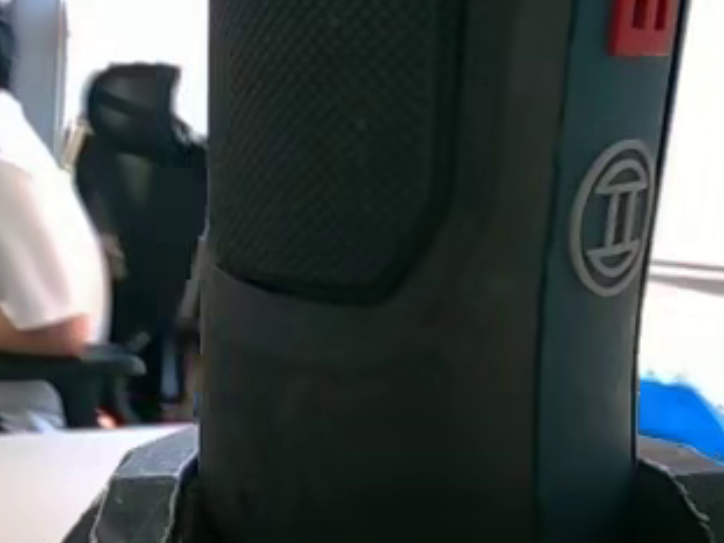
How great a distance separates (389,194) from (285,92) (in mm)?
11

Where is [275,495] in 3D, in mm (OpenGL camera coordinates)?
(-7, -18, -71)

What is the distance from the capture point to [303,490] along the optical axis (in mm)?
70

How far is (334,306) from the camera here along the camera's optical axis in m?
0.066

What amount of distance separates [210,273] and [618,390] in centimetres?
3.3

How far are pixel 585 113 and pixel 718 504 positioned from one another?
32mm

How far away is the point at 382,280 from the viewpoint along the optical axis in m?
0.064

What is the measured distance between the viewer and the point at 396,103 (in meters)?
0.062

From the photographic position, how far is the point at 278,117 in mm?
66

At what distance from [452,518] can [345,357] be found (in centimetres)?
1.5

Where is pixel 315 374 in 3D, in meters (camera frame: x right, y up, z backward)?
(-0.003, -0.008, -0.067)

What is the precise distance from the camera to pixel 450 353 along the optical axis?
0.211ft

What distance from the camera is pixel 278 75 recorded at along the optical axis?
0.215 feet

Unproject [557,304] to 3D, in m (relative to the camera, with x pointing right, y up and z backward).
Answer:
(0.014, -0.002, -0.065)

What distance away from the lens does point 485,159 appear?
0.062m

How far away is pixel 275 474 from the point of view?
0.071 m

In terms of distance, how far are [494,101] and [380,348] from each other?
19 mm
